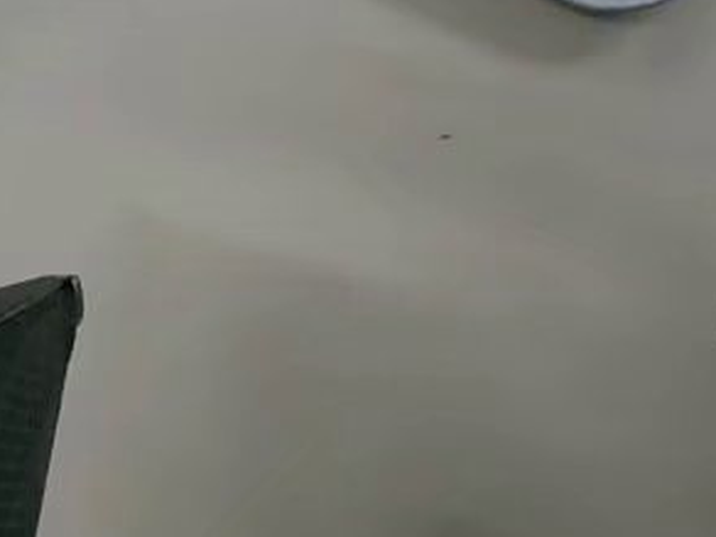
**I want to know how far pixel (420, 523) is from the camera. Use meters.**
Looks like 0.126 meters.

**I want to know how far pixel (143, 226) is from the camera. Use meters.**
Looks like 0.159 meters.

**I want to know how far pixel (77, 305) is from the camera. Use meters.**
Looks like 0.102 meters.

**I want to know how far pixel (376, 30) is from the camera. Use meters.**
Looks like 0.197 meters.

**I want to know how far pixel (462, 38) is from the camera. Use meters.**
Looks like 0.195 meters.

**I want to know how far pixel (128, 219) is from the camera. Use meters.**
Looks like 0.160 meters.

